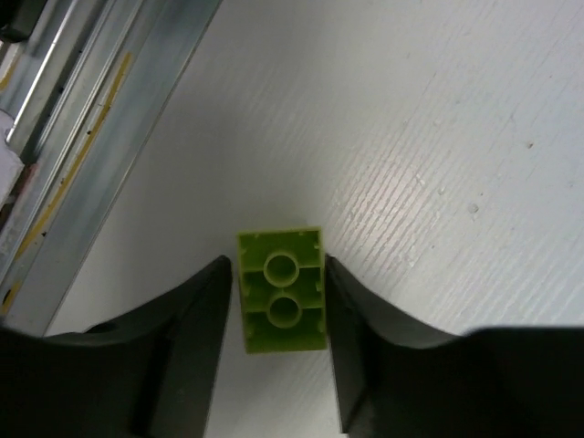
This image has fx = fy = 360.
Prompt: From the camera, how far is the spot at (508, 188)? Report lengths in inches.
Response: approximately 5.9 inches

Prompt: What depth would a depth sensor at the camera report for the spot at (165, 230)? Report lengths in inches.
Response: approximately 6.0 inches

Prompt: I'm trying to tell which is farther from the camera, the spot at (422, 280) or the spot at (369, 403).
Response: the spot at (422, 280)

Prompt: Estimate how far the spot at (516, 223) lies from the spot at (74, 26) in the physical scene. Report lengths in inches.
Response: approximately 7.9 inches

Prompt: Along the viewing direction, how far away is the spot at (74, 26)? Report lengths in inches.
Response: approximately 5.7 inches

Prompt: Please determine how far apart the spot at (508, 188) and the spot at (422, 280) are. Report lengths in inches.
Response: approximately 2.1 inches

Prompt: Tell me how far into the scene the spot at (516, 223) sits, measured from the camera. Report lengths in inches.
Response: approximately 6.0 inches

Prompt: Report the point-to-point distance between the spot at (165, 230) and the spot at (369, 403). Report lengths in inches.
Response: approximately 4.5 inches

